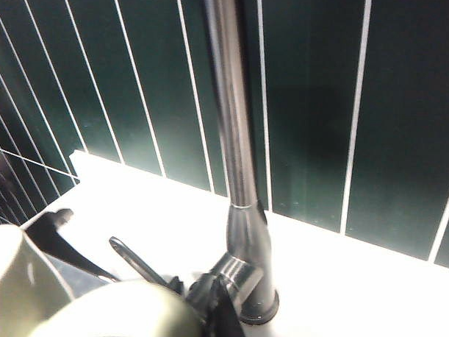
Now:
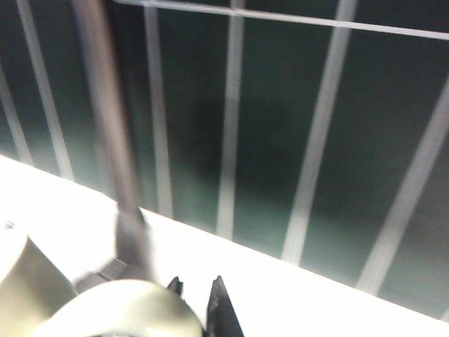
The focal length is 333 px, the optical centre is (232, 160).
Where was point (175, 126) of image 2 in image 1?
[286, 111]
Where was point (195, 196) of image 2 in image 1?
[305, 187]
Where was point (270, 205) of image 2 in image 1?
[403, 194]
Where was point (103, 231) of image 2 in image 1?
[203, 227]
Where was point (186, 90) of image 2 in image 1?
[301, 69]
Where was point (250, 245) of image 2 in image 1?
[372, 240]
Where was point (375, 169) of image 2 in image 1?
out of view
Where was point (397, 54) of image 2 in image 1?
out of view
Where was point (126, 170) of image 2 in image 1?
[249, 161]
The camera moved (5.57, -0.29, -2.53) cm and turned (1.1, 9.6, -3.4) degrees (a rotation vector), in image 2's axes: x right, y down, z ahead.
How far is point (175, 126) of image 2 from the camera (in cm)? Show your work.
Same point in image 1: (286, 111)
Lens distortion: small
Without the rotation = (286, 111) rotated by (-1.1, -9.6, 3.4) degrees = (232, 120)
Parallax in x = 232 - 175 = 57 px
Pixels from centre = 232 - 232 = 0 px
Depth = (focal length × move right - pixels from centre × move ahead) / parallax = (333 × 5.57 - 0 × (-2.53)) / 57 = (1854.81 - 0) / 57 = 1854.81 / 57 = 32.5 cm
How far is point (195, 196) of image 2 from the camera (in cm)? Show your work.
Same point in image 1: (305, 187)
Lens distortion: small
Without the rotation = (305, 187) rotated by (-1.1, -9.6, 3.4) degrees = (246, 195)
Parallax in x = 246 - 195 = 51 px
Pixels from centre = 246 - 232 = 14 px
Depth = (focal length × move right - pixels from centre × move ahead) / parallax = (333 × 5.57 - 14 × (-2.53)) / 51 = (1854.81 - (-35.42)) / 51 = 1890.23 / 51 = 37.1 cm
